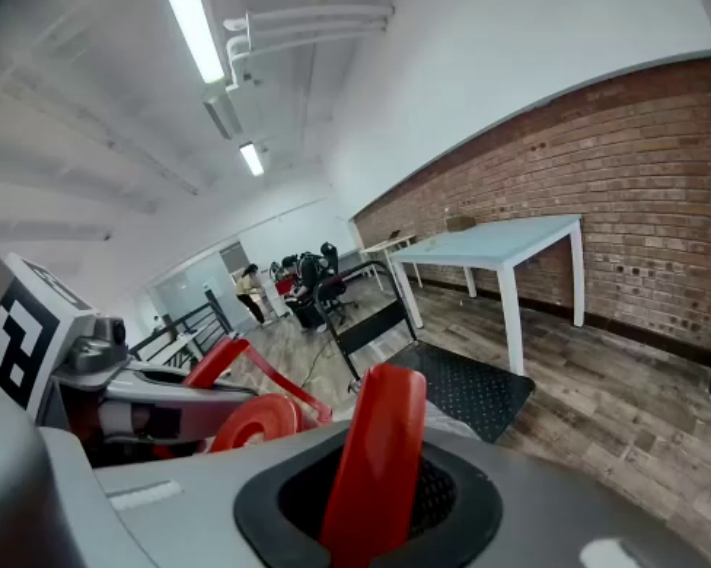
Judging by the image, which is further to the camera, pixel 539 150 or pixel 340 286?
pixel 340 286

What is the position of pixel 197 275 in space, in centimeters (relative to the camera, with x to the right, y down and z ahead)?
(-409.5, -29.8, 511.7)

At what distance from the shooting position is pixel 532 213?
3.956 ft

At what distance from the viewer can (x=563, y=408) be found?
65.3 centimetres

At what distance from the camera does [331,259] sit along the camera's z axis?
325.0 cm

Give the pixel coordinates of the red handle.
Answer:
(375, 449)

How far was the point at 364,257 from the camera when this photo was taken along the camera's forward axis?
5.020m

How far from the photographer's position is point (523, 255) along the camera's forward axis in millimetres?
783

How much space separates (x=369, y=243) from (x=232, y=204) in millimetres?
3281

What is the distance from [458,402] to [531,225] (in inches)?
42.47

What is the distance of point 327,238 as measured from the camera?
17.323ft

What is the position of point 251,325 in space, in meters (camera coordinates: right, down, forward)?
(-2.572, 0.971, 5.087)

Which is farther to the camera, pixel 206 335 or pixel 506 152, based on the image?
pixel 206 335

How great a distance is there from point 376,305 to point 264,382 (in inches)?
69.68

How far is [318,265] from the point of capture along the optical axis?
304.8cm

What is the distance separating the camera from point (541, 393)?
0.789 m

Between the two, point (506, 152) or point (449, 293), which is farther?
point (449, 293)

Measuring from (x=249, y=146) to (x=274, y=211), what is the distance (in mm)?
2135
